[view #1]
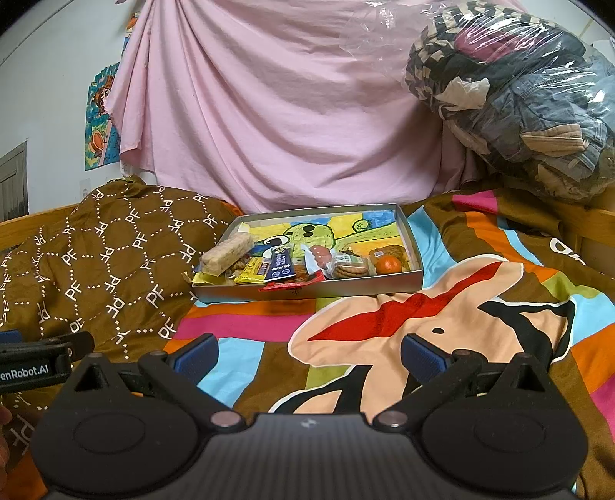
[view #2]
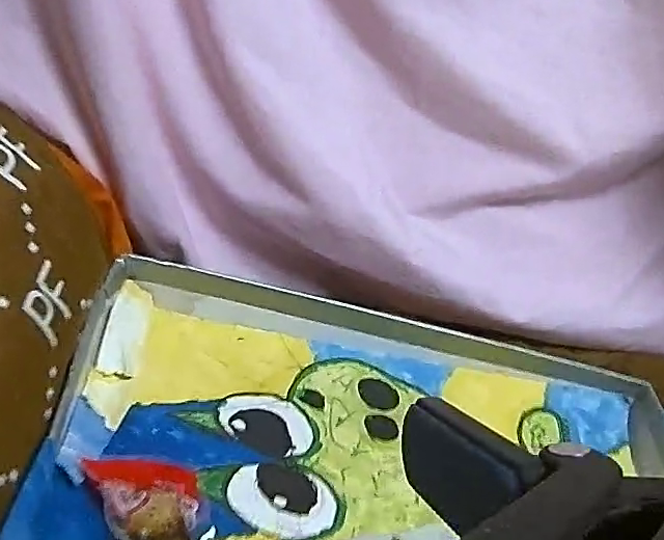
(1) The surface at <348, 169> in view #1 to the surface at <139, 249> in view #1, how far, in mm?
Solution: 482
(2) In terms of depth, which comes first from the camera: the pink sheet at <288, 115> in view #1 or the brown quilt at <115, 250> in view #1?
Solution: brown quilt
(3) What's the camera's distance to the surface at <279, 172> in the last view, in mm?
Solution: 456
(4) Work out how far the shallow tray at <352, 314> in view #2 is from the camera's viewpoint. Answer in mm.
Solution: 439
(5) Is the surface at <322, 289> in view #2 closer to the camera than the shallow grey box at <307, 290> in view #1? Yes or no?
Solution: No
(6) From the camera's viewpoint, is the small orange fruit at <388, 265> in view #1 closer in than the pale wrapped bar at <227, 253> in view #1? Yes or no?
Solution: Yes
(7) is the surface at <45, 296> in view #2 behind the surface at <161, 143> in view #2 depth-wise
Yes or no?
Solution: No
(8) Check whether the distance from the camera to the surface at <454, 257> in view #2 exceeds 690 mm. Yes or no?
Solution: No
